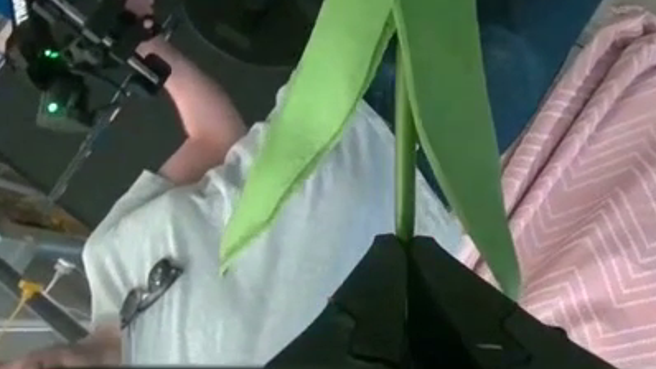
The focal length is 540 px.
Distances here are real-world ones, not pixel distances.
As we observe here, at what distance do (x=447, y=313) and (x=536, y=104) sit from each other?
88.9cm

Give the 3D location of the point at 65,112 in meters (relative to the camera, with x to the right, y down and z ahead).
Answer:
(-0.370, -0.102, 0.767)

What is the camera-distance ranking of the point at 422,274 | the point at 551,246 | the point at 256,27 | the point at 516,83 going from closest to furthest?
1. the point at 422,274
2. the point at 516,83
3. the point at 256,27
4. the point at 551,246

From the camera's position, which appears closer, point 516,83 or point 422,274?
point 422,274

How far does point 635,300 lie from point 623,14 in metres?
0.98

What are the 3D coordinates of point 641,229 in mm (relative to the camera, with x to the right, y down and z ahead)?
(1023, 147, 1676)

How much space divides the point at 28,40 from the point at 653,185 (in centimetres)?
178.9

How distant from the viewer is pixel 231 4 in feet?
5.02

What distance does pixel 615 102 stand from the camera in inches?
70.90

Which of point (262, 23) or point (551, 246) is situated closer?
point (262, 23)

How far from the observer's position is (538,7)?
2.741ft

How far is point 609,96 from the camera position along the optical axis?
5.859 ft

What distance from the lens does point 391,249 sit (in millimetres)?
96

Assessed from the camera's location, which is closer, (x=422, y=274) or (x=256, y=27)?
(x=422, y=274)

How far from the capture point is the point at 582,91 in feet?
6.05

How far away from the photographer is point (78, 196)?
2440 millimetres

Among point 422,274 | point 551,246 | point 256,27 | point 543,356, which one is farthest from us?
point 551,246

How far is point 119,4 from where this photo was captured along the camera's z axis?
2.357 feet

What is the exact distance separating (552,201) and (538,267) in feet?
0.76

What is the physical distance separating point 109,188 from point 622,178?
2085mm

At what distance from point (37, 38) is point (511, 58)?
2.312 feet

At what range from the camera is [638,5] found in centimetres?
174.1

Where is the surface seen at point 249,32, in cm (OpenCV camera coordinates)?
(-22.4, -44.0, 153.0)
